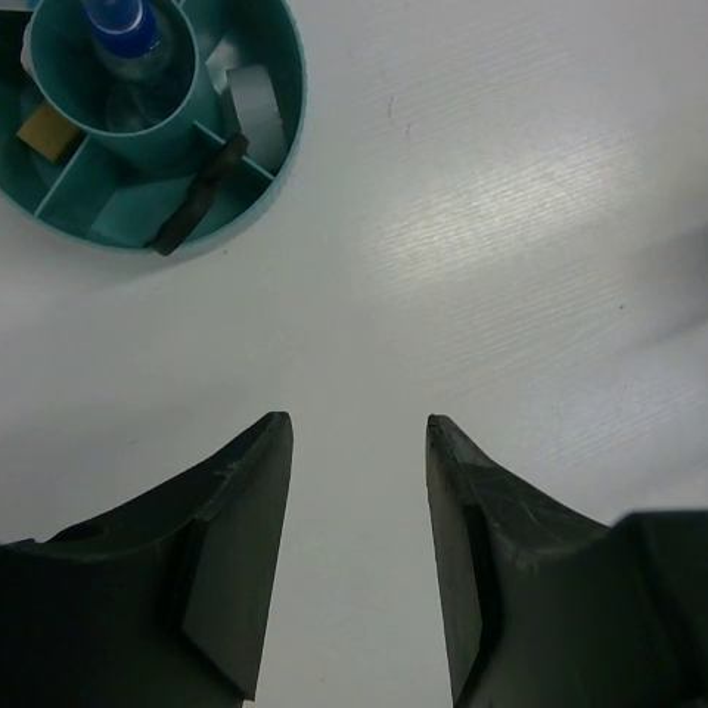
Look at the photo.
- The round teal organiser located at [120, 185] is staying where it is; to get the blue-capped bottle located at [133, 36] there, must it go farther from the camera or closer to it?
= farther
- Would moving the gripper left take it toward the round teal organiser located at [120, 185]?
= yes
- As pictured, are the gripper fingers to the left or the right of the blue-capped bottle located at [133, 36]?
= right
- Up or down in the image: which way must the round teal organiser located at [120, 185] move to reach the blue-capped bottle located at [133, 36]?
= up
